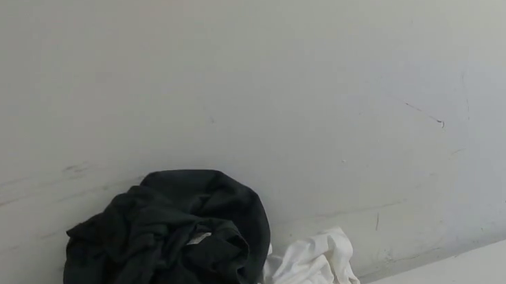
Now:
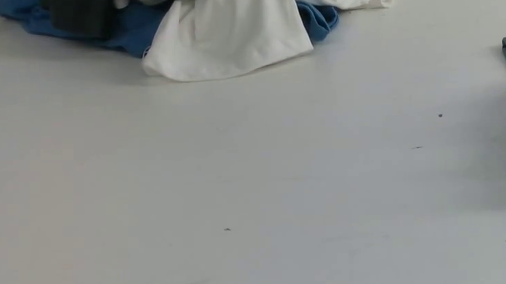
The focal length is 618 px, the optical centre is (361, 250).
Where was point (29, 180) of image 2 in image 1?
out of view
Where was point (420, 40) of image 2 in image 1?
out of view
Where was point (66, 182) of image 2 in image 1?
out of view
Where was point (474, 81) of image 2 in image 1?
out of view
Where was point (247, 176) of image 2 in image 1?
out of view
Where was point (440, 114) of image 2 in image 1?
out of view
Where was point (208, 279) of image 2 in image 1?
out of view
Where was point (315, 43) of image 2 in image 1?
out of view
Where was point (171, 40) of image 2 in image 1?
out of view
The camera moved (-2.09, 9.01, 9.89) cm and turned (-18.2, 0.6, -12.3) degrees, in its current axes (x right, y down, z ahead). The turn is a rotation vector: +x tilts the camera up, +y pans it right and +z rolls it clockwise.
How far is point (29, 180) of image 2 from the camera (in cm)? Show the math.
Same point in image 1: out of view, so can't triangulate
Estimated depth ≈ 41.9 cm
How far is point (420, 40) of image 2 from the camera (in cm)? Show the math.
Same point in image 1: out of view, so can't triangulate
Estimated depth ≈ 56.5 cm
